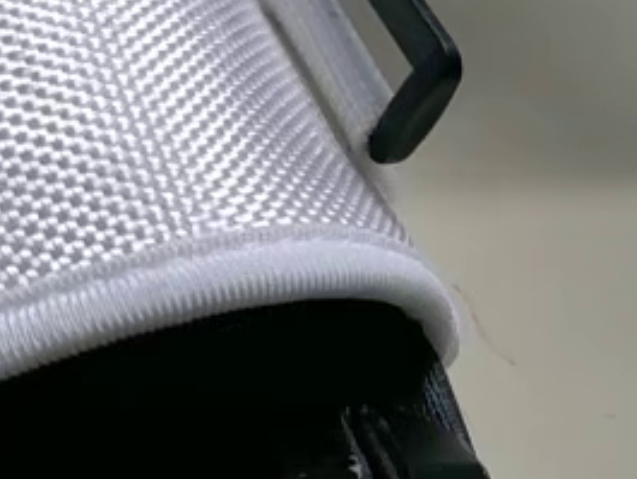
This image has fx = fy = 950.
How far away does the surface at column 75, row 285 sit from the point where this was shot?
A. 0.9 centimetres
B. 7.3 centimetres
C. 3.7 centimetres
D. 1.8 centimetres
B

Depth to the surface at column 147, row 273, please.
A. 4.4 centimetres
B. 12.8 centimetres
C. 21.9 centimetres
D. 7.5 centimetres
D

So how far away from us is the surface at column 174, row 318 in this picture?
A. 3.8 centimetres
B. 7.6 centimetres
B

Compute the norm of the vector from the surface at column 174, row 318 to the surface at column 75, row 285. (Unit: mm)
8 millimetres

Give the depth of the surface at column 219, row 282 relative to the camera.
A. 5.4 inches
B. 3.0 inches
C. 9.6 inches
B

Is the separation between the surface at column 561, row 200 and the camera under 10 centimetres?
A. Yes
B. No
B

